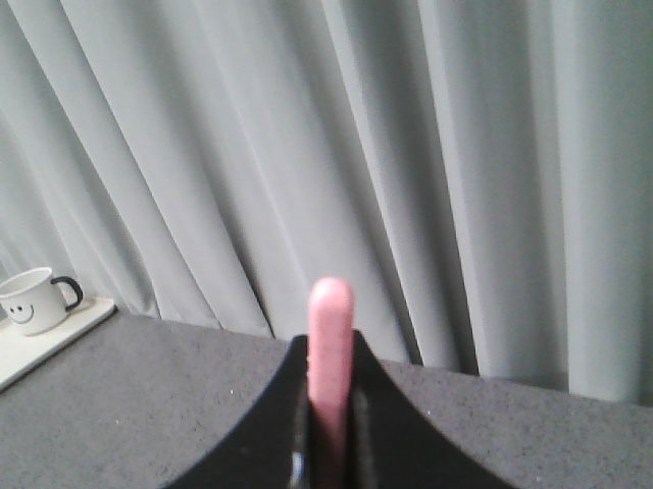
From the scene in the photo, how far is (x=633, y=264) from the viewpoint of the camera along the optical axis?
40.3 centimetres

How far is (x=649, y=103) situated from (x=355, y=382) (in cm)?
36.3

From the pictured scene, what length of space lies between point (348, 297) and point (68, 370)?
776mm

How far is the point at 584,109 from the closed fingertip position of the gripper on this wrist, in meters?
0.317

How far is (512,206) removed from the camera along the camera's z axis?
44.7 centimetres

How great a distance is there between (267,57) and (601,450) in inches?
17.25

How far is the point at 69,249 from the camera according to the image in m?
0.853

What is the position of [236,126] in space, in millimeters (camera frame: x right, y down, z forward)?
(-92, -112, 532)

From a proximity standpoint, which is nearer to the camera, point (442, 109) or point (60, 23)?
point (442, 109)

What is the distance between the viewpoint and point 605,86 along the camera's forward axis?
343 millimetres

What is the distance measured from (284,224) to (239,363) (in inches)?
8.35

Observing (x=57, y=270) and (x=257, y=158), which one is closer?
(x=257, y=158)

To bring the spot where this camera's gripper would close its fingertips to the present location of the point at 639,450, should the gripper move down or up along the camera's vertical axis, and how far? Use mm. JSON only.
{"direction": "down", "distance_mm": 142}

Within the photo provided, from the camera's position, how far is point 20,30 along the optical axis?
2.091 feet

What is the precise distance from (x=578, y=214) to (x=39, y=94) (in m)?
0.662

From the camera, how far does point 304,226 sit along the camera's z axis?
1.739 ft

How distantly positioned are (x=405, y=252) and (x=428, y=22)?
0.210 metres

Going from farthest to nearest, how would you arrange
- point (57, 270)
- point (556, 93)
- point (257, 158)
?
1. point (57, 270)
2. point (257, 158)
3. point (556, 93)

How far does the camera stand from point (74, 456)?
56.4 cm

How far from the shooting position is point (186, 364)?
674 millimetres

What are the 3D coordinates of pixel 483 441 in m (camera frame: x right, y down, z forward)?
(0.141, 0.185, 0.447)

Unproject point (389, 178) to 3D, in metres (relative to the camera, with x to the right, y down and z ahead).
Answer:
(0.061, -0.050, 0.462)

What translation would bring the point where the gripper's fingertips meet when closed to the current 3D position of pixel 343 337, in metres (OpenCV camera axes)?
(0.000, -0.014, -0.033)

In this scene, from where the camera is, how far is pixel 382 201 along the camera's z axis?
47.8 cm

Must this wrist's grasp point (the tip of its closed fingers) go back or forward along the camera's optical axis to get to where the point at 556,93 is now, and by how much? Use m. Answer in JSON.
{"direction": "forward", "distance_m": 0.253}

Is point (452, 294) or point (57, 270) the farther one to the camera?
point (57, 270)

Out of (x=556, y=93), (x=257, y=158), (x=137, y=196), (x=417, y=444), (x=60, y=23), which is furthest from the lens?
(x=137, y=196)
